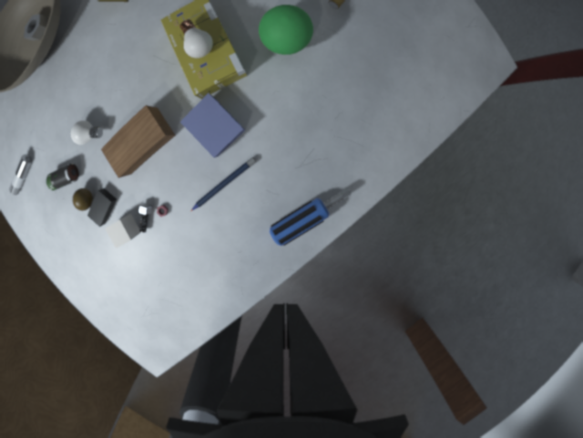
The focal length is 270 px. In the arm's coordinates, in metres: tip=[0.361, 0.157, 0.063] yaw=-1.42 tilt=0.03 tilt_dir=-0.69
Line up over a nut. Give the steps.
Nut: at (159, 212)
Going straight down, the gripper lands at: (282, 236)
Offset right in the image ≈ -0.152 m
Offset up in the image ≈ 0.025 m
Image right, in the arm's axes = (cos(yaw), sin(yaw)) = (cos(-1.42), sin(-1.42)) = (0.150, -0.989)
Image up, in the arm's axes = (-sin(yaw), cos(yaw)) = (0.989, 0.150)
Move = offset right × image right + offset up × image up = -0.152 × (0.150, -0.989) + 0.025 × (0.989, 0.150) = (0.002, 0.154) m
Goal = tip + move = (0.361, 0.157) + (0.002, 0.154) = (0.363, 0.311) m
Length of the move = √(0.002² + 0.154²) = 0.154 m
Lined up before moving (within 0.02 m)? 0.154 ≥ 0.02, so no
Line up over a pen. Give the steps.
Pen: at (224, 182)
Going straight down, the gripper lands at: (282, 236)
Offset right in the image ≈ -0.065 m
Offset up in the image ≈ 0.058 m
Image right, in the arm's axes = (cos(yaw), sin(yaw)) = (cos(-1.42), sin(-1.42)) = (0.150, -0.989)
Image up, in the arm's axes = (-sin(yaw), cos(yaw)) = (0.989, 0.150)
Move = offset right × image right + offset up × image up = -0.065 × (0.150, -0.989) + 0.058 × (0.989, 0.150) = (0.048, 0.073) m
Goal = tip + move = (0.361, 0.157) + (0.048, 0.073) = (0.409, 0.230) m
Length of the move = √(0.048² + 0.073²) = 0.087 m
Lined up before moving (within 0.02 m)? 0.087 ≥ 0.02, so no
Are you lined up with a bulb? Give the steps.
Bulb: at (195, 39)
Going straight down, the gripper lands at: (282, 236)
Offset right in the image ≈ -0.082 m
Offset up in the image ≈ 0.207 m
Image right, in the arm's axes = (cos(yaw), sin(yaw)) = (cos(-1.42), sin(-1.42)) = (0.150, -0.989)
Image up, in the arm's axes = (-sin(yaw), cos(yaw)) = (0.989, 0.150)
Move = offset right × image right + offset up × image up = -0.082 × (0.150, -0.989) + 0.207 × (0.989, 0.150) = (0.192, 0.112) m
Goal = tip + move = (0.361, 0.157) + (0.192, 0.112) = (0.553, 0.269) m
Length of the move = √(0.192² + 0.112²) = 0.222 m
Lined up (within 0.02 m)? 0.222 ≥ 0.02, so no
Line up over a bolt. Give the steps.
Bolt: at (144, 216)
Going straight down, the gripper lands at: (282, 236)
Offset right in the image ≈ -0.171 m
Offset up in the image ≈ 0.021 m
Image right, in the arm's axes = (cos(yaw), sin(yaw)) = (cos(-1.42), sin(-1.42)) = (0.150, -0.989)
Image up, in the arm's axes = (-sin(yaw), cos(yaw)) = (0.989, 0.150)
Move = offset right × image right + offset up × image up = -0.171 × (0.150, -0.989) + 0.021 × (0.989, 0.150) = (-0.005, 0.172) m
Goal = tip + move = (0.361, 0.157) + (-0.005, 0.172) = (0.356, 0.329) m
Length of the move = √((-0.005)² + 0.172²) = 0.172 m
Lined up before moving (within 0.02 m)? 0.172 ≥ 0.02, so no
